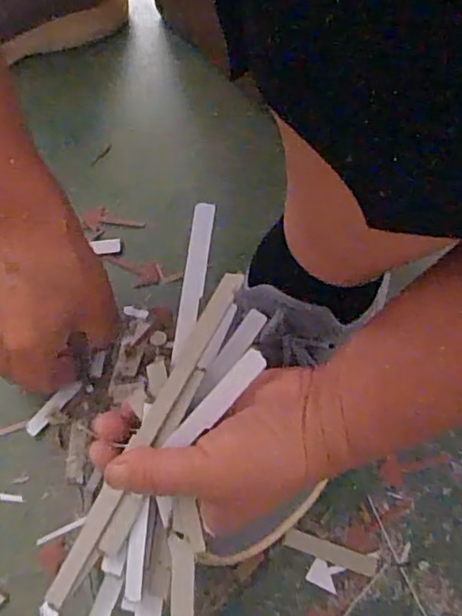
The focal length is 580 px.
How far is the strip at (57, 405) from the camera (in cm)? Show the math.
Endpoints: (79, 381), (28, 434)
Physical span ≈ 4.9 cm
Span in the image = √((79 − 28)² + (434 − 381)²) = 74 px
Distance = focal length × physical span / span in the image = 580 × 4.9 / 74 = 38.4 cm
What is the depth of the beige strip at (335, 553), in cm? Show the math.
Endpoints: (285, 537), (377, 569)
Physical span ≈ 5.8 cm
Span in the image = √((377 − 285)² + (569 − 537)²) = 97 px
Distance = focal length × physical span / span in the image = 580 × 5.8 / 97 = 34.7 cm
